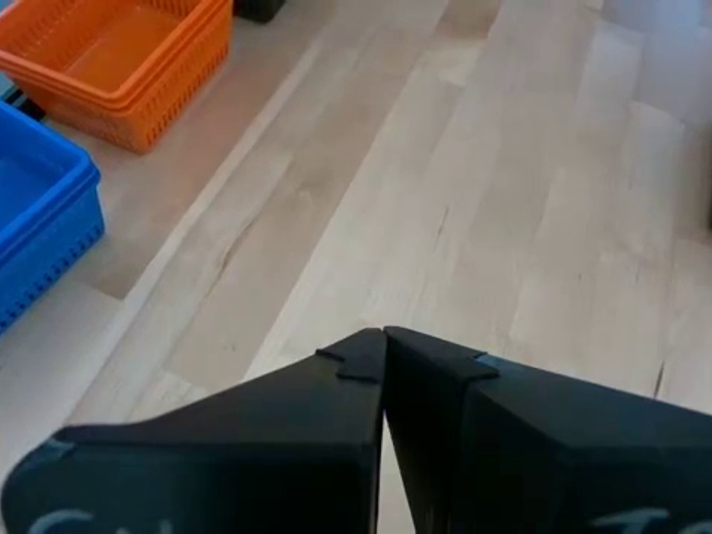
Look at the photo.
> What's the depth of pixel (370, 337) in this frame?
Its depth is about 0.094 m.
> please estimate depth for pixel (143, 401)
Looks like 0.274 m.
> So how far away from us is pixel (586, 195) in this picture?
0.395 m.
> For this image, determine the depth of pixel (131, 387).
Somewhere near 0.277 m.
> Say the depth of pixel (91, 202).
Somewhere near 0.297 m.
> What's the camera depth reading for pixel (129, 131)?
Depth: 0.339 m.
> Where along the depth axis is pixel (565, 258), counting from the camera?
About 0.361 m.
